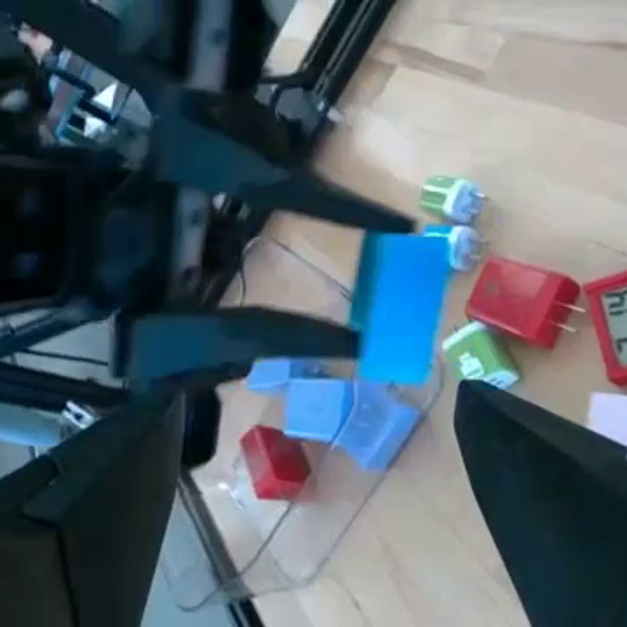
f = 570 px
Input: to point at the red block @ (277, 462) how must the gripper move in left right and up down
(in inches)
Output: left: 0.3 in, down: 8.9 in
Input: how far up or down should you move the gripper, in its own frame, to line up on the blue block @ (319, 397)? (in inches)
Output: down: 6.1 in
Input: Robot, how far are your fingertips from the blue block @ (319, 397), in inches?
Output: 12.5 in
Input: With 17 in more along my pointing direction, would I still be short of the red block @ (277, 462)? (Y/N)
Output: N
